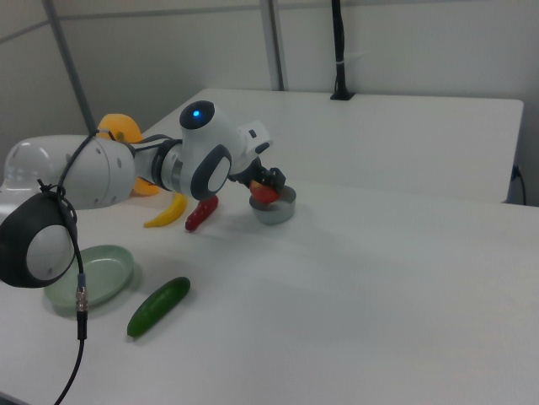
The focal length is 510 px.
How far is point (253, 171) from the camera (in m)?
1.099
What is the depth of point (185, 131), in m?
0.930
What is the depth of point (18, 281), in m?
0.595
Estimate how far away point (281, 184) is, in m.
1.157
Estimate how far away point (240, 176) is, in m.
1.098
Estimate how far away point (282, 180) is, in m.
1.166
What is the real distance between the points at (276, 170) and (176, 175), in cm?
26.1
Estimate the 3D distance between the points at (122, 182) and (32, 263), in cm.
19.8
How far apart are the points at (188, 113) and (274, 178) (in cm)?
26.7
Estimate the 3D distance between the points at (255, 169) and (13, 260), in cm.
59.8
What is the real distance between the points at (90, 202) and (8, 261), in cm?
17.1
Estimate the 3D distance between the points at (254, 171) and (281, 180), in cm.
8.6
